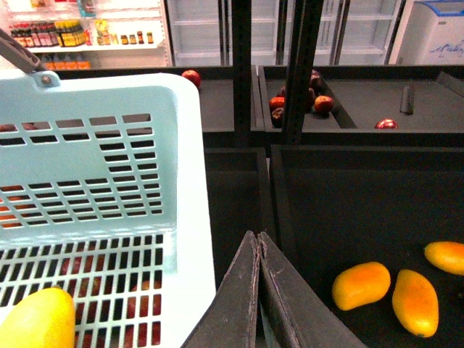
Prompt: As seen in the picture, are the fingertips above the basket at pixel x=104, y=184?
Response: no

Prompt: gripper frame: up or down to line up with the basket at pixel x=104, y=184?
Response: down

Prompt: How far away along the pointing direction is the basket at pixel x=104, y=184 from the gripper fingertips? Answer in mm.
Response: 198 mm

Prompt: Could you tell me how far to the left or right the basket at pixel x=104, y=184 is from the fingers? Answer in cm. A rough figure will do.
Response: 15 cm to the left

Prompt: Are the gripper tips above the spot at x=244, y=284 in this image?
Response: yes

